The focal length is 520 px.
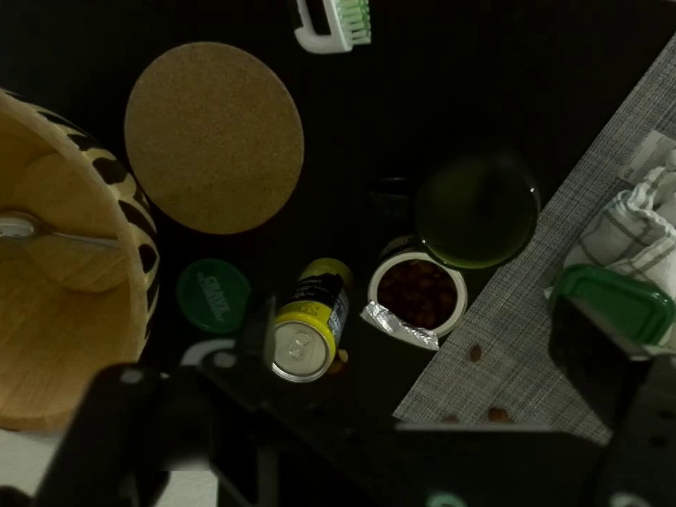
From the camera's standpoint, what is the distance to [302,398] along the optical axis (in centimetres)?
9.4

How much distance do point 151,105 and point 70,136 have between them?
0.461 ft

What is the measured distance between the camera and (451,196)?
0.380 meters

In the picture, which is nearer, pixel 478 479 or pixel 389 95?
pixel 478 479

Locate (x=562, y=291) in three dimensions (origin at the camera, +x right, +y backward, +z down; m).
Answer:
(0.199, -0.471, 0.034)

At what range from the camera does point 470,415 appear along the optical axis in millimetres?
562

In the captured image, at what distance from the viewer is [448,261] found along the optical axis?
397mm

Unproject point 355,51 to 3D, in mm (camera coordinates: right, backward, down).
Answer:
(15, -460, -180)

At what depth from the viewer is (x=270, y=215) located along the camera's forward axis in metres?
0.518

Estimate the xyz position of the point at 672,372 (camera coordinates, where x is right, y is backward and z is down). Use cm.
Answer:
(7.2, -11.6, 2.6)

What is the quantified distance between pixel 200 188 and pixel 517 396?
39.2cm

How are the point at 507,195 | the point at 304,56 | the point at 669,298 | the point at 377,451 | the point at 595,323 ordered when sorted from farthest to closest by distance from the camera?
the point at 304,56, the point at 669,298, the point at 507,195, the point at 595,323, the point at 377,451

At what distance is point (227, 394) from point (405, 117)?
40.8 centimetres

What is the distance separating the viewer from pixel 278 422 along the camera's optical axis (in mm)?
88

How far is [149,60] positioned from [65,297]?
0.278 m

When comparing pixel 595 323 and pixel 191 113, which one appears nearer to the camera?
pixel 595 323

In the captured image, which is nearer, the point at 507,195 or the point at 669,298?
the point at 507,195

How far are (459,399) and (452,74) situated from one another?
330mm

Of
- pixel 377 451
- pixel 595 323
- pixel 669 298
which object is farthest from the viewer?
pixel 669 298

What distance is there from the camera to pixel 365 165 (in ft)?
1.616

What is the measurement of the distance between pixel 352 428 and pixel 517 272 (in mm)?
448

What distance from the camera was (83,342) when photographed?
1.703 ft

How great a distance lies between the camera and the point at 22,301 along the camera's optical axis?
551mm
